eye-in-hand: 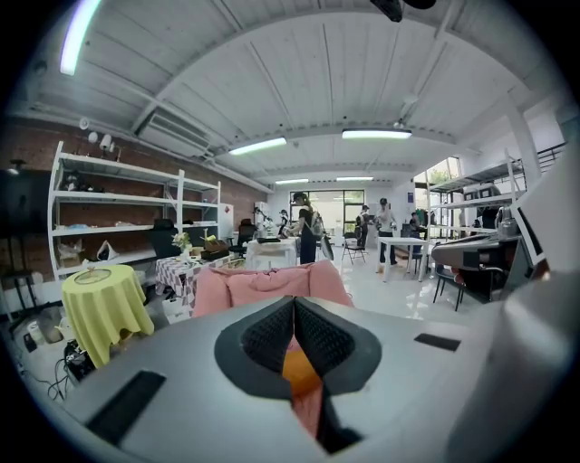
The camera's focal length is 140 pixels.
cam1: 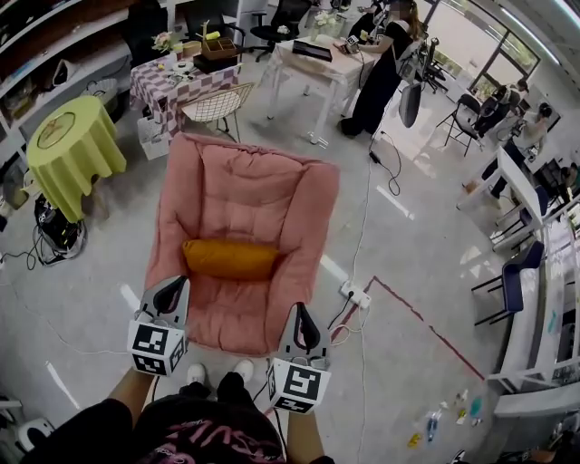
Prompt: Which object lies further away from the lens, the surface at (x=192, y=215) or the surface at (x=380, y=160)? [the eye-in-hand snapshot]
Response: the surface at (x=380, y=160)

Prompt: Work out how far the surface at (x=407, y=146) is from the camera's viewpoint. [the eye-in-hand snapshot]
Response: 236 cm

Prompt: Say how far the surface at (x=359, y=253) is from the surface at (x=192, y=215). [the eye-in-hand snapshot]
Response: 486 cm

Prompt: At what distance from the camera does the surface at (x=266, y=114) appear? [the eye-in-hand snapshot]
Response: 187 cm

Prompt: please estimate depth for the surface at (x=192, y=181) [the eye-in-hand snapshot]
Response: 216 cm

